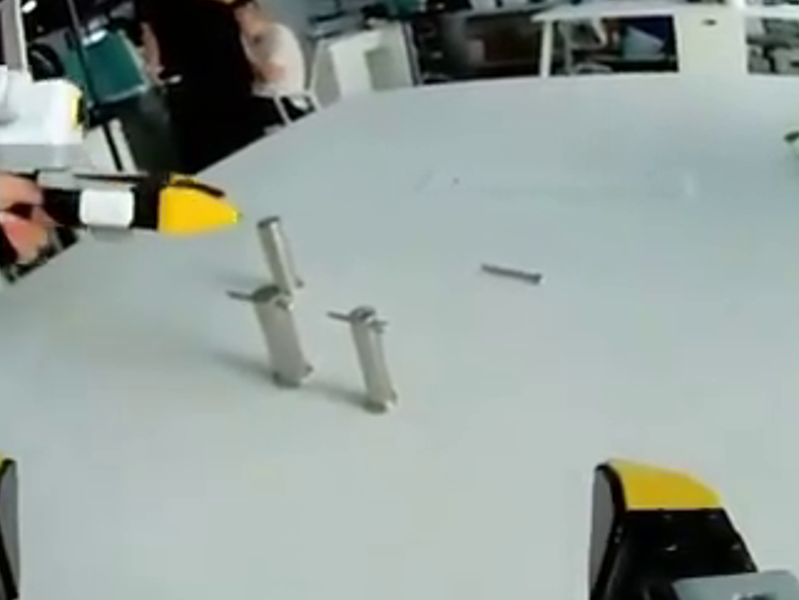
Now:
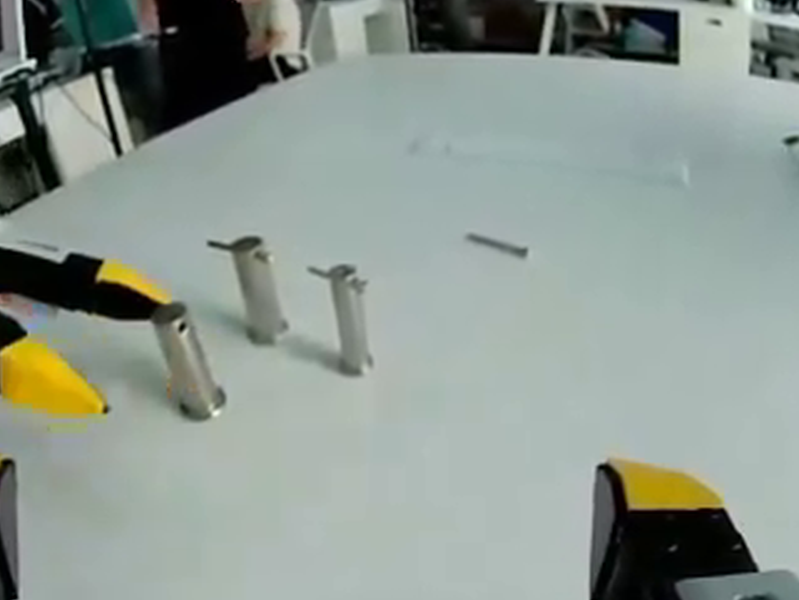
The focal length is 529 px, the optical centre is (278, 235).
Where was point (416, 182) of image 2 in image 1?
[427, 217]
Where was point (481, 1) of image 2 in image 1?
[479, 24]
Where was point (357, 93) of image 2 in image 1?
[363, 131]
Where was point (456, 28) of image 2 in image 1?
[456, 55]
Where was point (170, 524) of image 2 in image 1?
[208, 564]
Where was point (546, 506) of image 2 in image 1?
[571, 522]
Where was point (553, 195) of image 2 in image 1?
[562, 218]
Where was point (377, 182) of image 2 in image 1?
[388, 221]
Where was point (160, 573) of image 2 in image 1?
out of view
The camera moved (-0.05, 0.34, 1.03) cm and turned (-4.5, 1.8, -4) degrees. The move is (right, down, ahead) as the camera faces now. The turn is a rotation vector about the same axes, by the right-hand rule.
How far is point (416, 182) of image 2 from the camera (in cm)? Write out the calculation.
In image 1: (427, 217)
Lens distortion: small
With the camera's turn undone = (427, 217) rotated by (4.5, -1.8, 4) degrees = (412, 185)
Parallax in x = 412 − 416 = -4 px, too small to triangulate
Depth ≈ 48.2 cm
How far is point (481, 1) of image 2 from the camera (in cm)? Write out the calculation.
In image 1: (479, 24)
Lens distortion: too large to triangulate
Depth ≈ 489.4 cm
